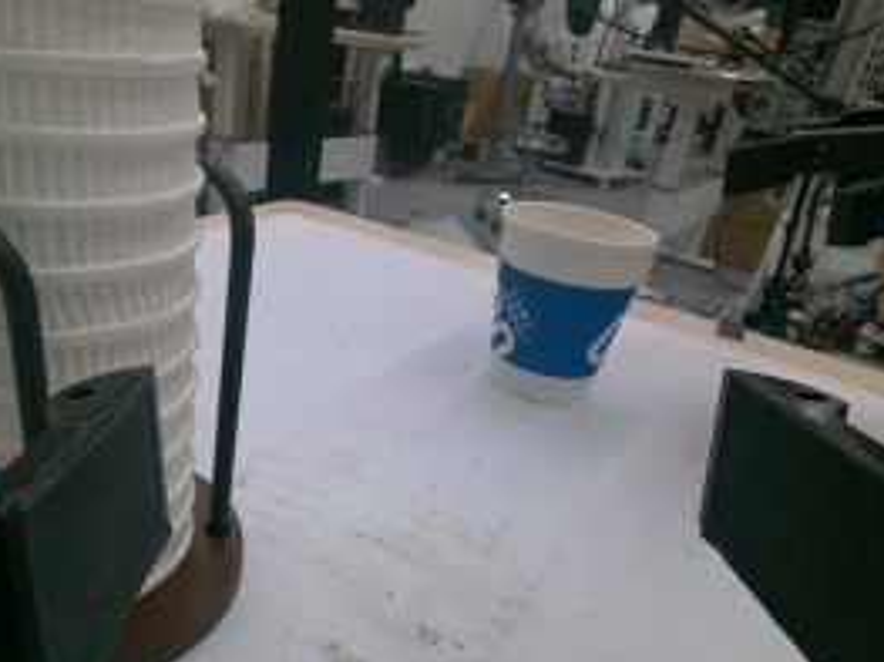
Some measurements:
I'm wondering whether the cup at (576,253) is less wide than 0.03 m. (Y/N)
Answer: N
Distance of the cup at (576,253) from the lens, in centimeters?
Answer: 34.4 cm
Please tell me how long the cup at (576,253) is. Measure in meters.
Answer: 0.110 m
